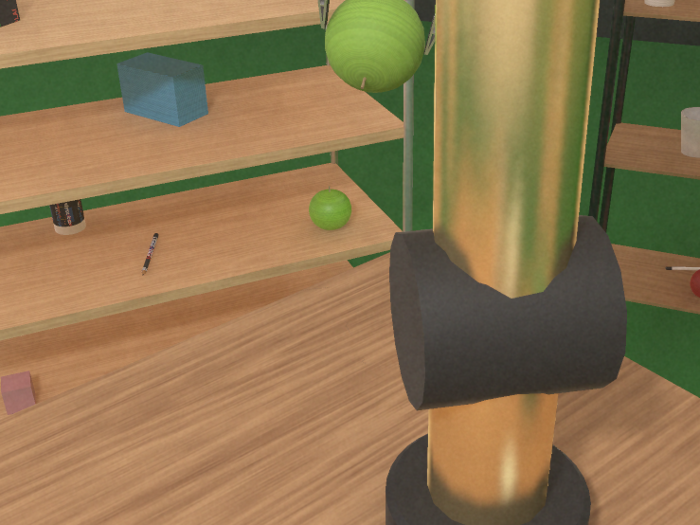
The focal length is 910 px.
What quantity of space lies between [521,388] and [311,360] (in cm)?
27.3

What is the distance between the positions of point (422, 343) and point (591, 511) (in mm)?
206

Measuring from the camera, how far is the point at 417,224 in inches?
90.68

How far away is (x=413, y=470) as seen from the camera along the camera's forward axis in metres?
0.52

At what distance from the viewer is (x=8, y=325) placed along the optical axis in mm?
1258

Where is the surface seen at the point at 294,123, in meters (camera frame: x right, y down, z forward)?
(-0.084, -0.209, 1.370)

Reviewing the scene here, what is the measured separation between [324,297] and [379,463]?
0.663 ft

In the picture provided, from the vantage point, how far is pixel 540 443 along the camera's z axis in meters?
0.46

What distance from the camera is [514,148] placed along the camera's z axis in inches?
14.77

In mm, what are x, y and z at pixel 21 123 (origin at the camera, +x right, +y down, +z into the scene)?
(-504, -213, 1398)

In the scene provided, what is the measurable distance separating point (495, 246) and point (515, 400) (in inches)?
3.35

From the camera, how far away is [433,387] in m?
0.42

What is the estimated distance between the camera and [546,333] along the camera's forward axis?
0.41 metres

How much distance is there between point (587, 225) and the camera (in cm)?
43.6

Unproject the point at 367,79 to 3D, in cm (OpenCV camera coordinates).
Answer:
(1.4, -14.8, 73.5)

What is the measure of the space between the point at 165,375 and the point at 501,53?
1.310 feet

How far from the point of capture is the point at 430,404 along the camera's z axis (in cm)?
42.9
